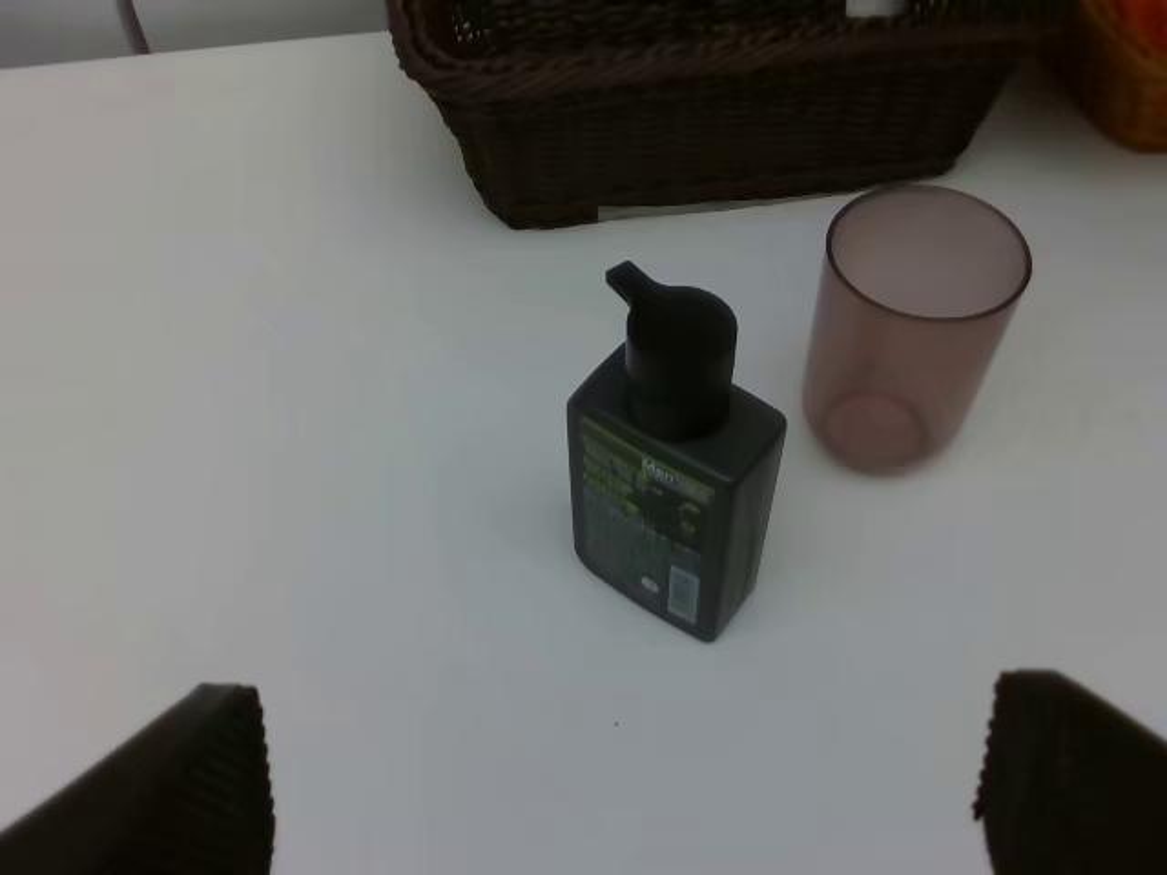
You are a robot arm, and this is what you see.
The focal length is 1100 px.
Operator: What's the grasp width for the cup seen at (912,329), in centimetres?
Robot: Around 6.5 cm across.
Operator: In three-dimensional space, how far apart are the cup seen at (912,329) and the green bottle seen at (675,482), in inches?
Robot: Best guess: 3.9 in.
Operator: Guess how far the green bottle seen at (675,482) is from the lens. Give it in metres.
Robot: Looks like 0.330 m.
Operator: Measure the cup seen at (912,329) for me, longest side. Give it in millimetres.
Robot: around 112 mm
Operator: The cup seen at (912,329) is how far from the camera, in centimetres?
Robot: Depth: 36.2 cm.
